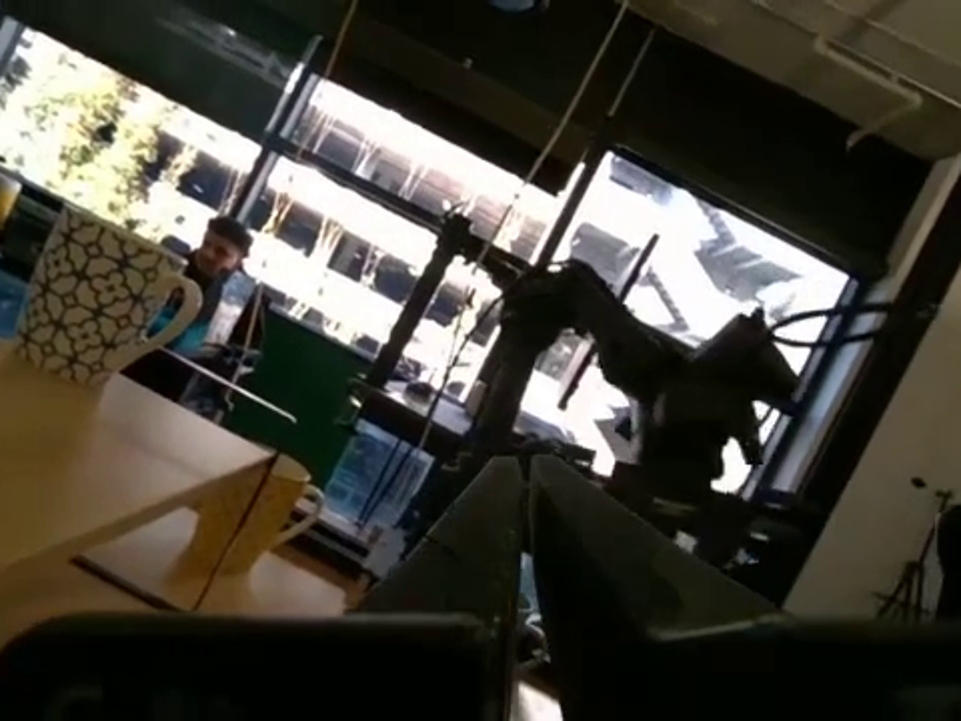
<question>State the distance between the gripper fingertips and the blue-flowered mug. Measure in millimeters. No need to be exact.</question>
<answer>411 millimeters</answer>
